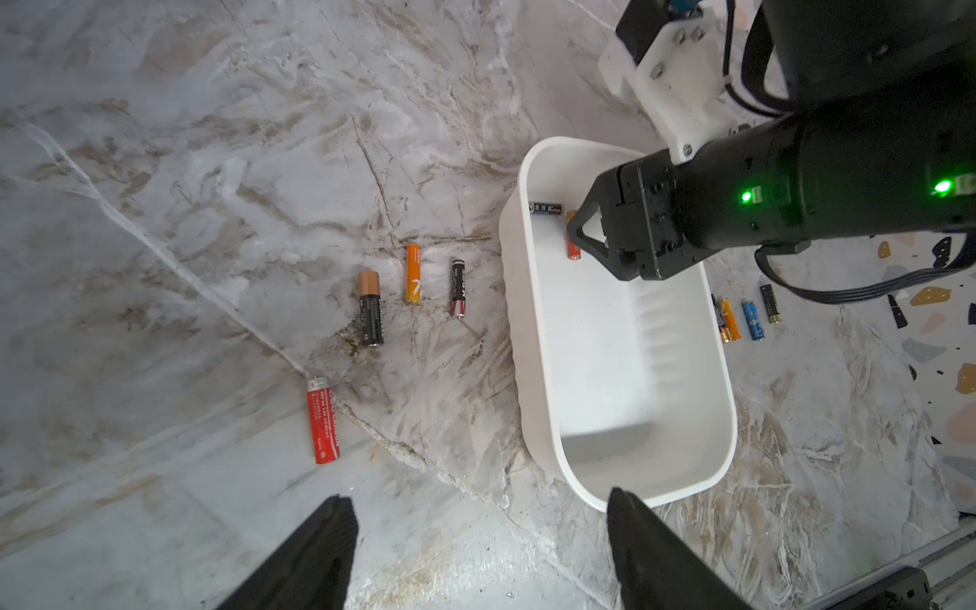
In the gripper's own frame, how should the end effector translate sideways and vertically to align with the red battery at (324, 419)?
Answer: You'd move 9.6 cm left and 5.7 cm down.
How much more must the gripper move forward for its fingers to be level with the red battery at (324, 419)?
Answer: That'd be 9.8 cm.
